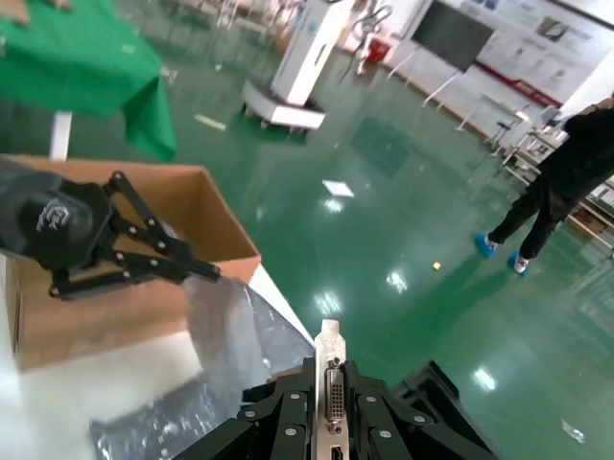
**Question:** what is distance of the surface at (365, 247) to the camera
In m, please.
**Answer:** Approx. 2.519 metres

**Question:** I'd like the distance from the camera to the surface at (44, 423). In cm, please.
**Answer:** Approx. 43.5 centimetres

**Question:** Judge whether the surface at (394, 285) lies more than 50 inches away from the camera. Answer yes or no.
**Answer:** Yes

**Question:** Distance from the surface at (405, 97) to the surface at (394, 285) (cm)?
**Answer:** Approx. 575.4 centimetres

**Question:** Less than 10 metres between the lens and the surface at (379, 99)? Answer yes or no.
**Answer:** Yes

